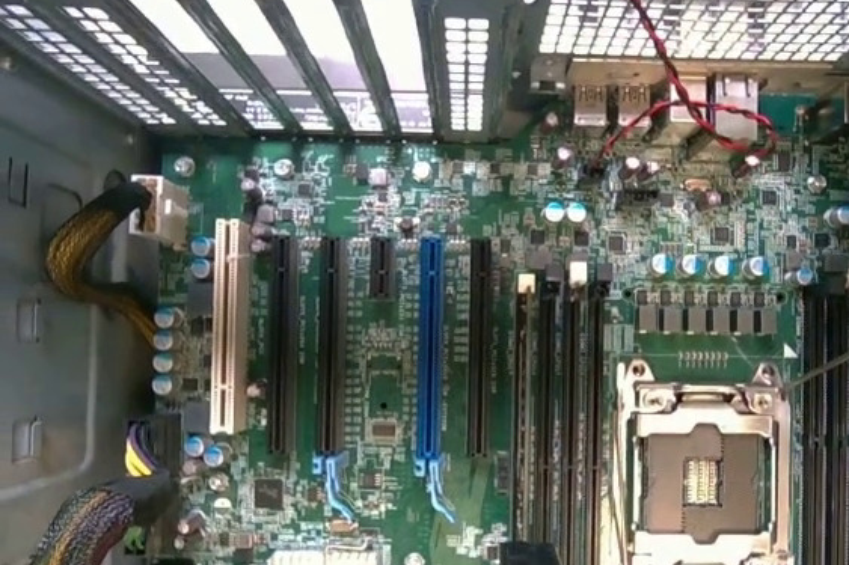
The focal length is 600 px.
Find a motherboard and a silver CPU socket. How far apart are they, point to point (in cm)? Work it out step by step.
Motherboard: pixel (379, 392), depth ≈ 25.1 cm
Silver CPU socket: pixel (708, 473), depth ≈ 25.2 cm
Difference across the image ≈ 14.4 cm
Depth difference = 25.2 - 25.1 = 0.1 cm
Straight-line distance = √(difference across the image² + depth difference²) = √(14.4² + 0.1²) = 14.4 cm
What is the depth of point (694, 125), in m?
0.231
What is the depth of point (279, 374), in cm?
24.3
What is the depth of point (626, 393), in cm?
25.0
